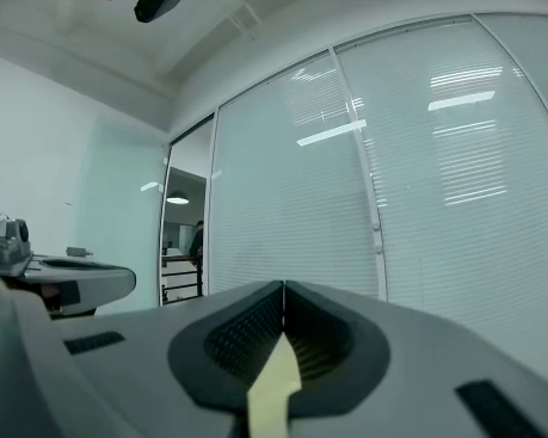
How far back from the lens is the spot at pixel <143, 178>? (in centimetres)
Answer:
About 142.9 centimetres.
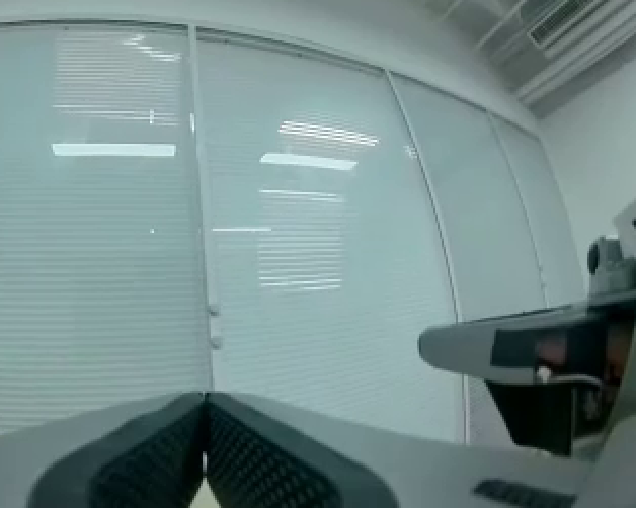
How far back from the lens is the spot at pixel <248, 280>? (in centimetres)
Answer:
About 85.8 centimetres.
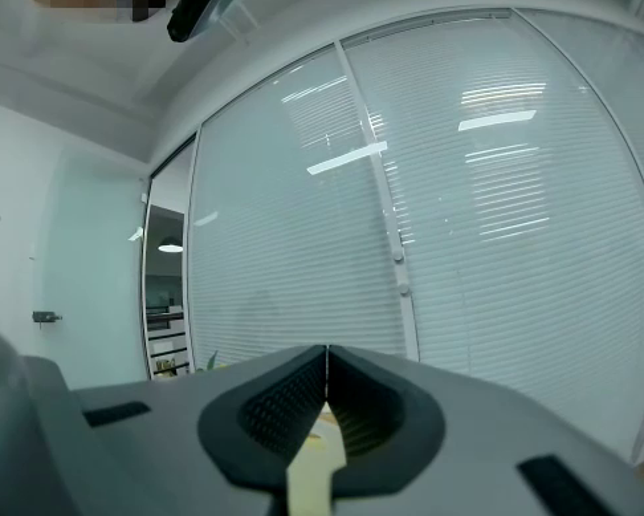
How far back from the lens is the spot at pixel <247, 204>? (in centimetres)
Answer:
About 77.8 centimetres.
